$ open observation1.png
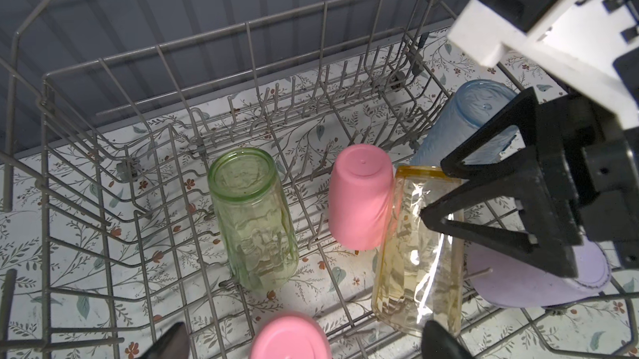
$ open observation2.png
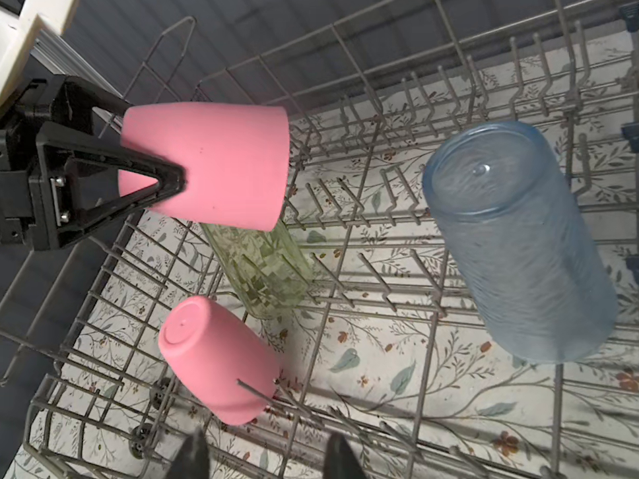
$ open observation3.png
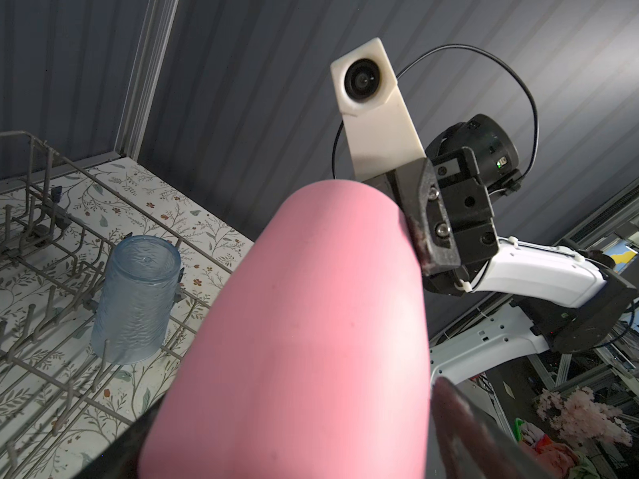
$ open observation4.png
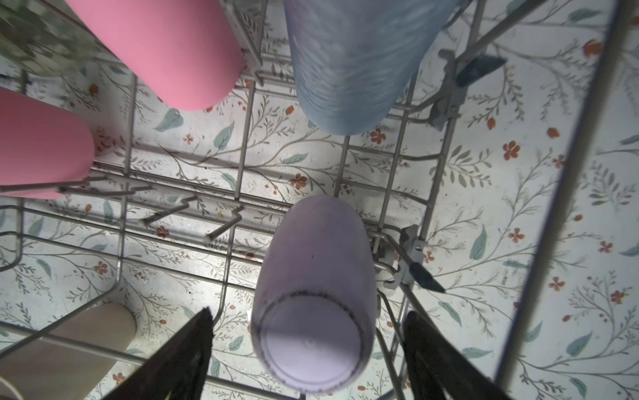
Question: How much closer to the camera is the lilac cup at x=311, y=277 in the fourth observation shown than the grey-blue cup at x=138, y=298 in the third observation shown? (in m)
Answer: 0.192 m.

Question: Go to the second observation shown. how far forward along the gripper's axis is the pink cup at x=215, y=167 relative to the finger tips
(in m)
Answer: 0.190 m.

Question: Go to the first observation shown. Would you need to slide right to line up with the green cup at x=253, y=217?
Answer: No.

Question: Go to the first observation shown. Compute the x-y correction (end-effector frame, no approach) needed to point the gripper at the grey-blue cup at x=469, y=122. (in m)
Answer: 0.161 m right, then 0.021 m up.

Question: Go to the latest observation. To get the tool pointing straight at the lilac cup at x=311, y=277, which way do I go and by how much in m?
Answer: 0.003 m right, then 0.018 m up.

